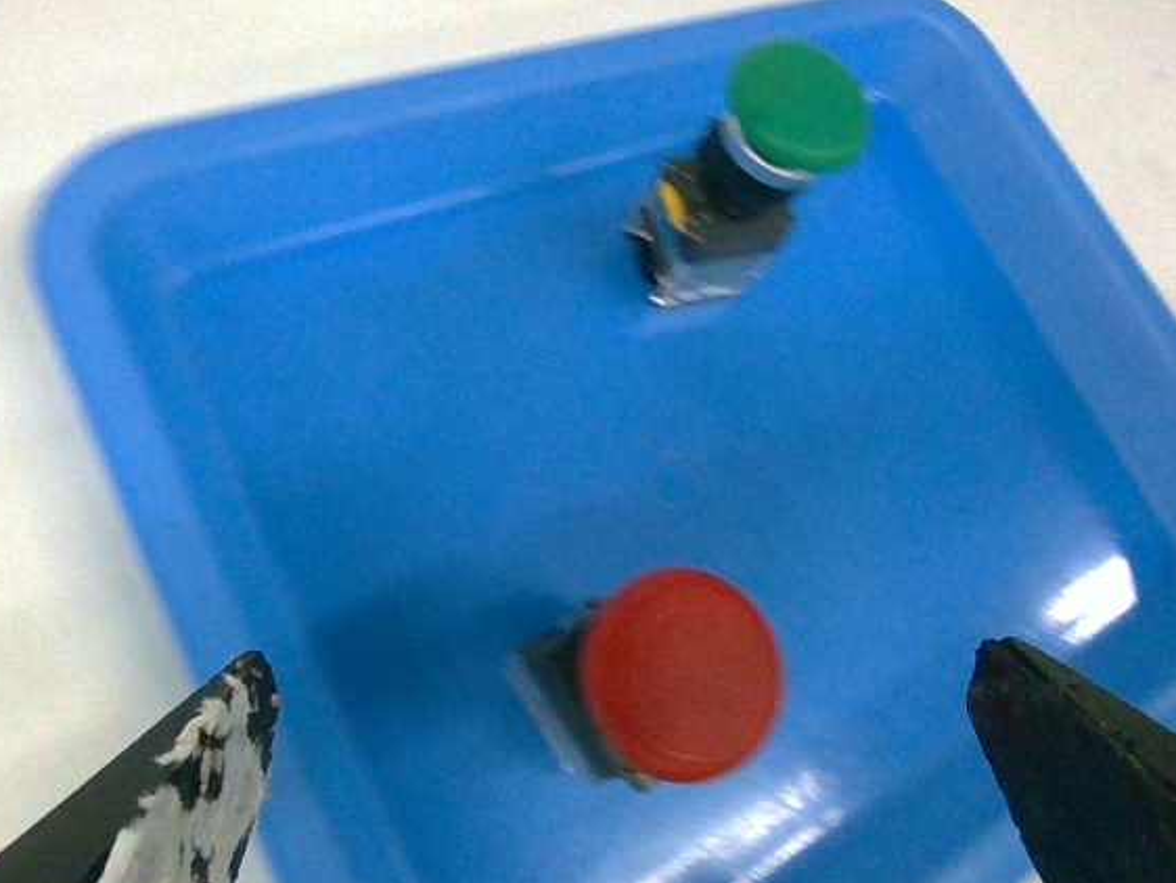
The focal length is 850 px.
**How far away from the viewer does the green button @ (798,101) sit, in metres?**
Roughly 0.205 metres.

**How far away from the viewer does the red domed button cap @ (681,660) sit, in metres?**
Roughly 0.154 metres.

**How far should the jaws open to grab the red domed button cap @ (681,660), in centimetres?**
Roughly 3.7 centimetres.

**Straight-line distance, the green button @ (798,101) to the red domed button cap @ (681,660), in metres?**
Approximately 0.140 metres.

